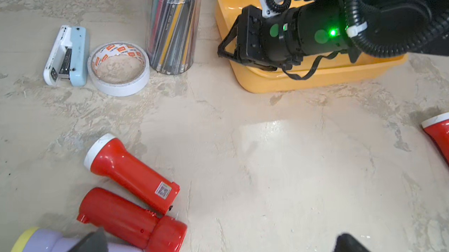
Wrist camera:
(1) If I flick the red flashlight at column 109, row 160 sideways toward whichever left-or-right border of the image is closest, does it go left or right?
Solution: Left
(2) Suppose a robot must pull the tape roll, not push it, so it lines up with the image centre. Which side of the tape roll should the gripper hold, right or left?
Solution: Right
